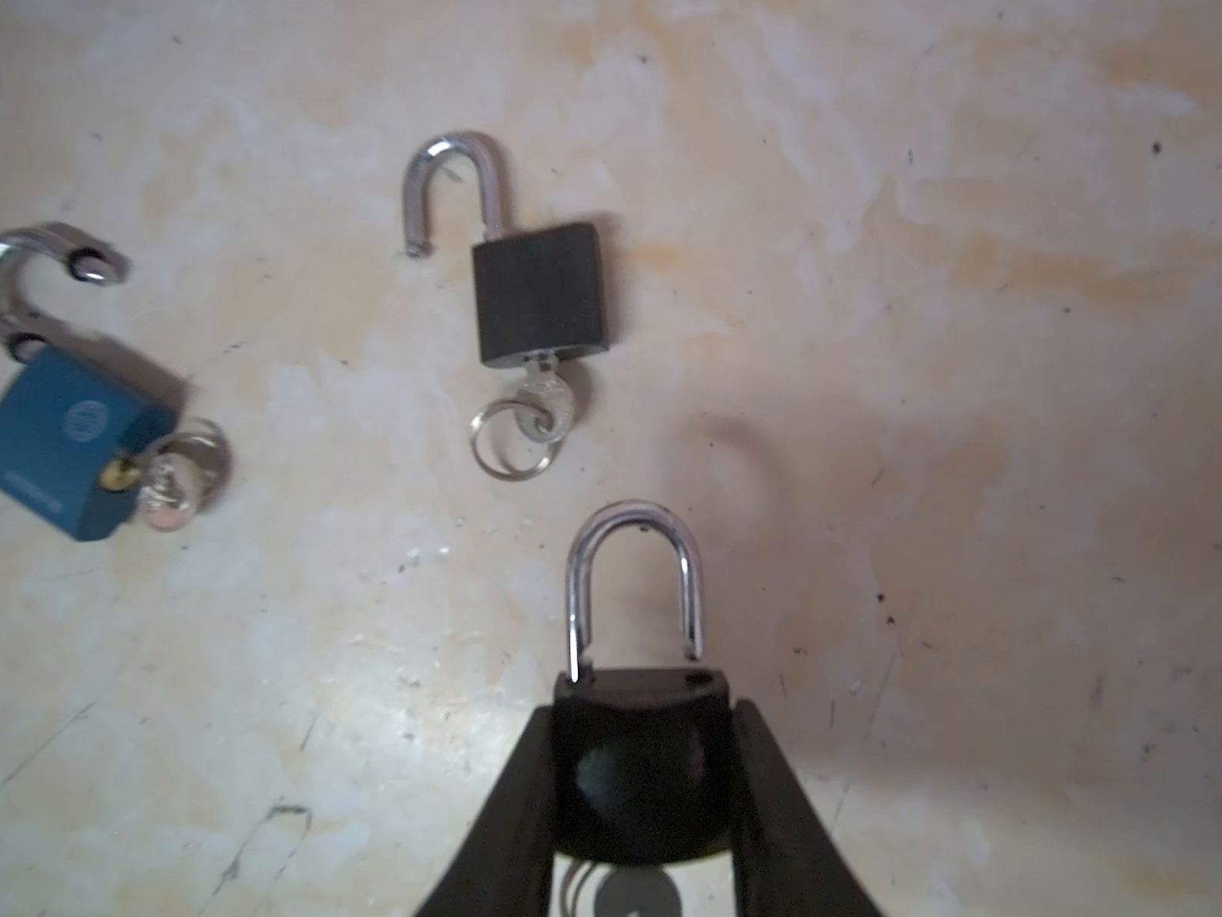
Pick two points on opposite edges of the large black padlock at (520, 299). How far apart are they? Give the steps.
Actual span ≈ 8.0 cm
Opposite edges: (464, 130), (565, 433)
Span in the image = √((565 − 464)² + (433 − 130)²) = 319 px
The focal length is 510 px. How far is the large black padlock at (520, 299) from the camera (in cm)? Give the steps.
Depth = focal length × actual span / span in the image = 510 × 8.0 / 319 = 12.8 cm
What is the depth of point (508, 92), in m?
0.137
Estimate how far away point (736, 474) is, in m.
0.128
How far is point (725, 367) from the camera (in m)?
0.129
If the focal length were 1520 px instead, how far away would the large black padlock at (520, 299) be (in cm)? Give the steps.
Depth = focal length × actual span / span in the image = 1520 × 8.0 / 319 = 38.1 cm
